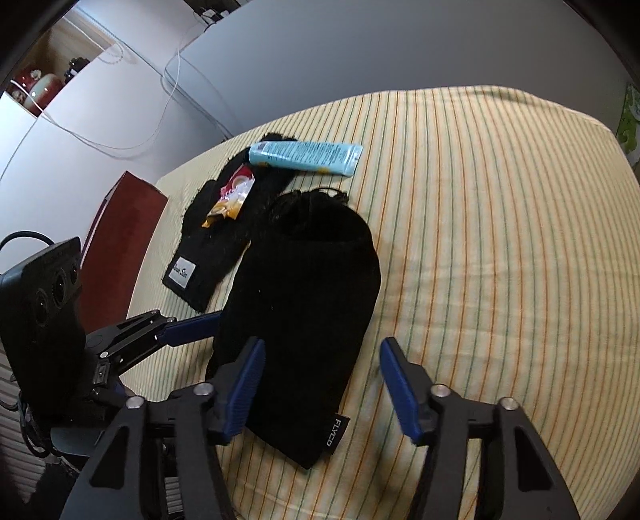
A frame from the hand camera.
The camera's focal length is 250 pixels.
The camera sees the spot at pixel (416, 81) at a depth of 36cm.
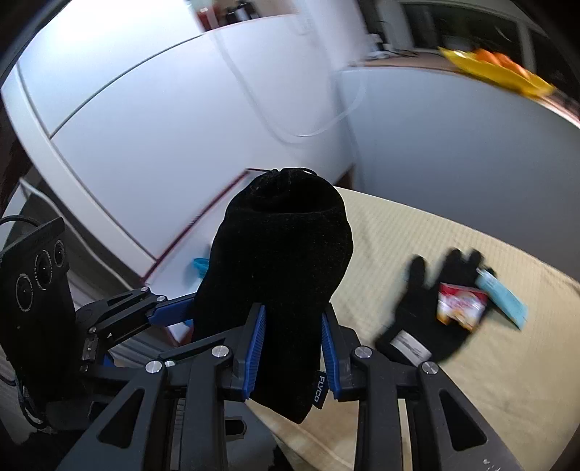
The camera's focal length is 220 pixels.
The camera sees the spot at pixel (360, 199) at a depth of 39cm.
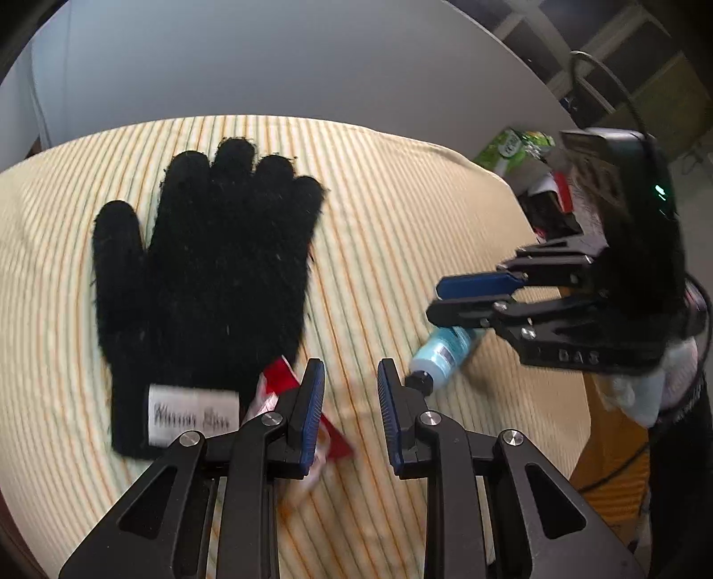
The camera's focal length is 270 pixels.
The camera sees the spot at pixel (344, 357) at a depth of 14cm.
